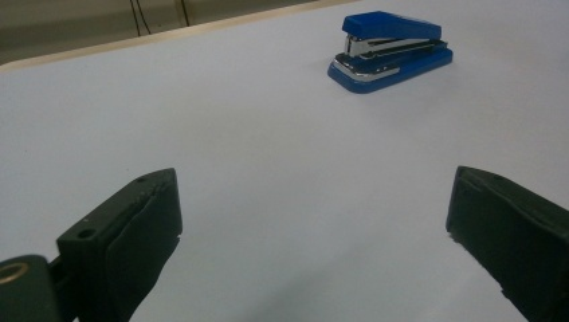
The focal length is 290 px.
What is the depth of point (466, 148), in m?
0.215
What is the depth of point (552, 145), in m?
0.216
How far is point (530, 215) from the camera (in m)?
0.066
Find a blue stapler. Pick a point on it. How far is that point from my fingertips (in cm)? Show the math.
Where the fingertips would meet: at (309, 180), depth ≈ 11.4 cm
Blue stapler: at (396, 48), depth ≈ 28.0 cm
Ahead = object depth - fingertip depth = 28.0 - 11.4 = 16.6 cm
Right of the fingertips ≈ 9.8 cm
Down from the fingertips ≈ -11.6 cm
Distance = sqrt(ahead^2 + right^2 + down^2) = sqrt(16.6^2 + 9.8^2 + (-11.6)^2) = 22.5 cm
